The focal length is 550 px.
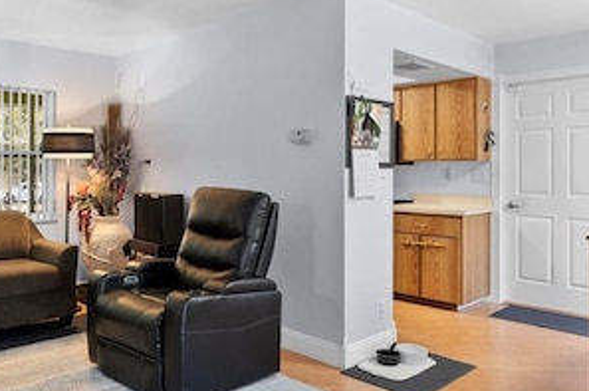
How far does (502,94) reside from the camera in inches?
216

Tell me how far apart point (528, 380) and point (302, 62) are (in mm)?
2428

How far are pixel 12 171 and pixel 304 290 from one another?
9.47 ft

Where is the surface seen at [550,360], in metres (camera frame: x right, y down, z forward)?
(1.65, 1.10, 3.98)

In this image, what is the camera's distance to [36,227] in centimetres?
475

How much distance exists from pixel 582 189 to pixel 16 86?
500 cm

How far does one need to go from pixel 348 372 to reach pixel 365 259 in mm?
750

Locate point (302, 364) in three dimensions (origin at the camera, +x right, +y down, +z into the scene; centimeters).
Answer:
(3, 111, 367)

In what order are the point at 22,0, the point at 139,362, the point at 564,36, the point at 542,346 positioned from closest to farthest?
the point at 139,362
the point at 22,0
the point at 542,346
the point at 564,36

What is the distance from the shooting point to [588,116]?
5.08 m

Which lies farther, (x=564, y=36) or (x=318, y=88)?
(x=564, y=36)

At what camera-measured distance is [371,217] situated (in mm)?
3892

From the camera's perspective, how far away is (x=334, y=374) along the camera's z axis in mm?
3521

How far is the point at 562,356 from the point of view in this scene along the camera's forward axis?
4070mm

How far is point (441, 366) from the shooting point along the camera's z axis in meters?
3.74

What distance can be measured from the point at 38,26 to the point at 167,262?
7.56 feet

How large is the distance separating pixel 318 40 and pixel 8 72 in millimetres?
2845

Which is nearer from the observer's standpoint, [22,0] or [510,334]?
[22,0]

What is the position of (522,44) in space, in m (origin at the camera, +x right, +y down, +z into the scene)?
(1.98, -1.35, 5.36)

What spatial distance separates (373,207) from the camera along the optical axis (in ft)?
12.8

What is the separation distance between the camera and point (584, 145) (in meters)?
5.10

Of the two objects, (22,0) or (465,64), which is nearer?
(22,0)

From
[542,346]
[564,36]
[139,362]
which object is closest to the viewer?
[139,362]
